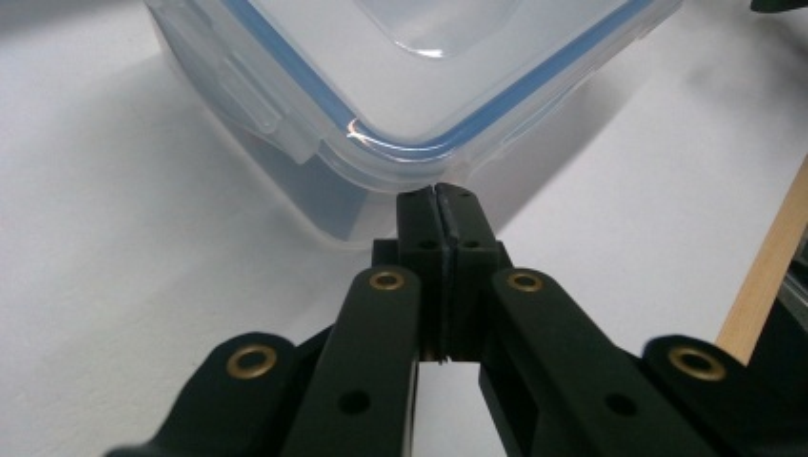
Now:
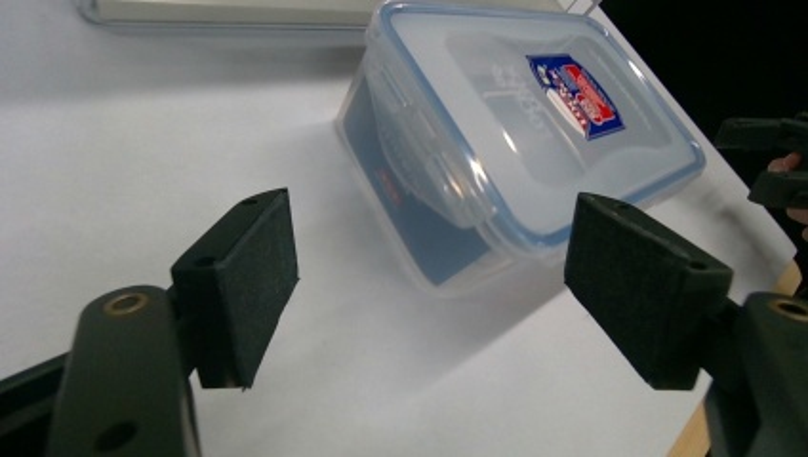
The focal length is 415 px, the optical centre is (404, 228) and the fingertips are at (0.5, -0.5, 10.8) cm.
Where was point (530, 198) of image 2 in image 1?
[407, 85]
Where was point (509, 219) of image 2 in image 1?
[363, 133]
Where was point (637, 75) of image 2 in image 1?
out of view
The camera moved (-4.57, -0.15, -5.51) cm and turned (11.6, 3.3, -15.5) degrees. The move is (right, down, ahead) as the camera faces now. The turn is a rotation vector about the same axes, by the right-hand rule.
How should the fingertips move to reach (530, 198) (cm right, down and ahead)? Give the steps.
Same point in image 1: (407, 85)
Lens distortion: small
Corrected for the turn = (407, 85) rotated by (-11.6, -3.3, 15.5) degrees = (409, 176)
Disparity in x = 409 - 530 = -121 px
Pixels from centre = 409 - 404 = 5 px
Depth = (focal length × move right - pixels from centre × move ahead) / disparity = (415 × (-4.57) - 5 × (-5.51)) / (-121) = (-1896.55 - (-27.55)) / (-121) = -1869 / (-121) = 15.4 cm
Right of the camera = (x - centre x) × depth / focal length = (530 - 404) × 15.4 / 415 = 4.7 cm
Down from the camera = (y - centre y) × depth / focal length = (198 - 228) × 15.4 / 415 = -1.1 cm
Offset = (right, down, depth) - fingertips = (4.7, -1.1, 15.4) - (0.5, -0.5, 10.8) = (4.2, -0.6, 4.6) cm
Between the fingers? no
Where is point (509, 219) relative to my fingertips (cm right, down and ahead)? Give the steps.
Same point in image 1: (363, 133)
Lens distortion: small
Corrected for the turn = (363, 133) rotated by (-11.6, -3.3, 15.5) degrees = (356, 207)
Disparity in x = 356 - 509 = -153 px
Pixels from centre = 356 - 404 = -48 px
Depth = (focal length × move right - pixels from centre × move ahead) / disparity = (415 × (-4.57) - (-48) × (-5.51)) / (-153) = (-1896.55 - 264.48) / (-153) = -2161.03 / (-153) = 14.1 cm
Right of the camera = (x - centre x) × depth / focal length = (509 - 404) × 14.1 / 415 = 3.6 cm
Down from the camera = (y - centre y) × depth / focal length = (219 - 228) × 14.1 / 415 = -0.3 cm
Offset = (right, down, depth) - fingertips = (3.6, -0.3, 14.1) - (0.5, -0.5, 10.8) = (3.1, 0.2, 3.3) cm
Between the fingers? no
